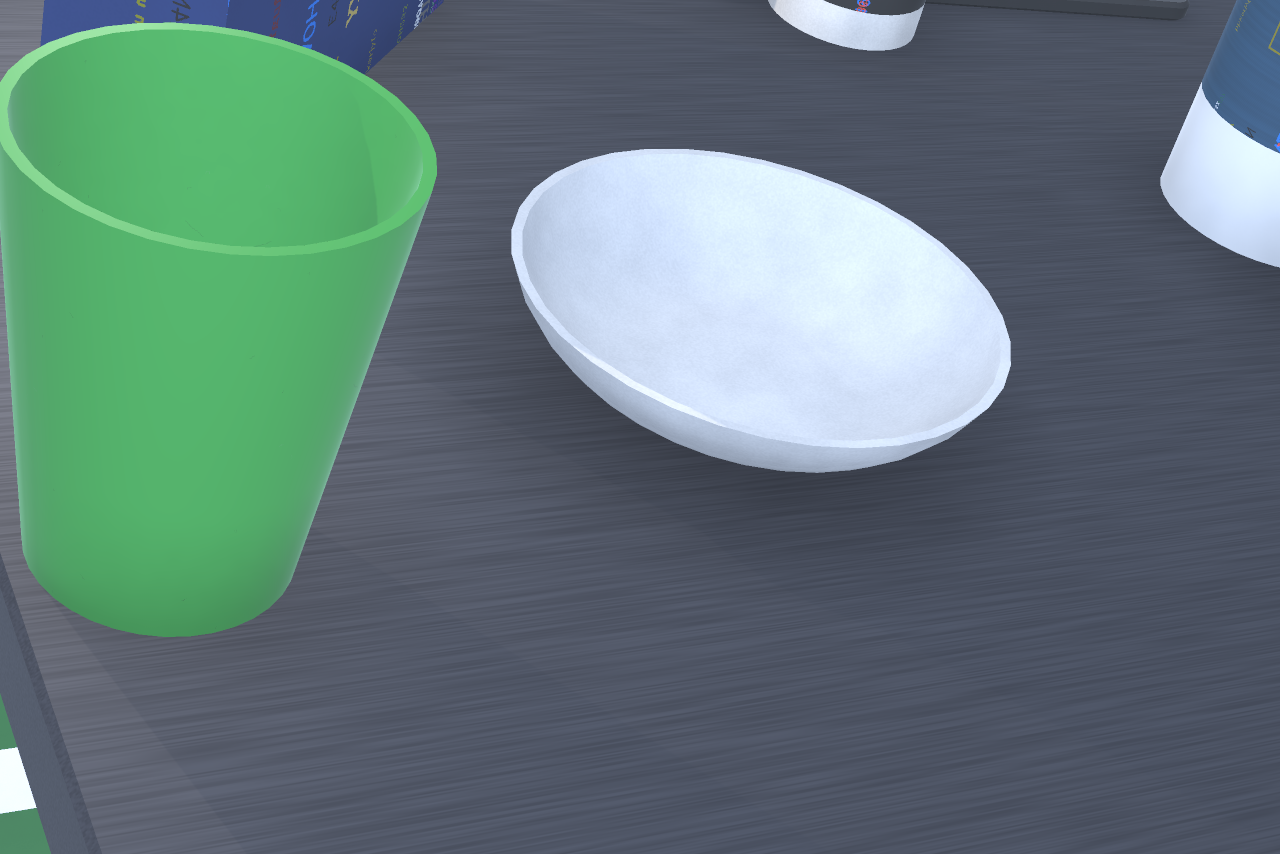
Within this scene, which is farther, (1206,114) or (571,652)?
(1206,114)

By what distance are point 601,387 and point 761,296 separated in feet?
0.352

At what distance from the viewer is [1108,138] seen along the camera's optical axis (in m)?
0.829

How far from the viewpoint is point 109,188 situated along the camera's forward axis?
1.665 ft

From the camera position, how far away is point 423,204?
1.516 ft

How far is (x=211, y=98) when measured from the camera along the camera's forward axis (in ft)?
1.662

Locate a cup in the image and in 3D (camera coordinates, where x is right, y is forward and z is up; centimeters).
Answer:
(186,341), at (-9.0, 44.6, 1.7)

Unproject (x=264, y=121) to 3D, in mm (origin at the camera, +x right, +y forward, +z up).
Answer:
(-85, 510, 69)

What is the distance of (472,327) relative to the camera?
63.4 cm

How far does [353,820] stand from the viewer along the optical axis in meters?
0.477

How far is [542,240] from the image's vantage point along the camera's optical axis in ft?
2.080

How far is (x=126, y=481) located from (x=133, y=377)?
0.099 feet

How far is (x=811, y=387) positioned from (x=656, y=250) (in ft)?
0.216

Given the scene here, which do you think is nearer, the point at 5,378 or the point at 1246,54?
the point at 5,378

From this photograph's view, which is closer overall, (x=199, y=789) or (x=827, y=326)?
(x=199, y=789)

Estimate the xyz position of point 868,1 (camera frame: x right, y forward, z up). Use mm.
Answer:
(84, 828, 157)

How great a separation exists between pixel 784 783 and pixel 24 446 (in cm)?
18.7

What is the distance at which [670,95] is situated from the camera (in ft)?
2.542
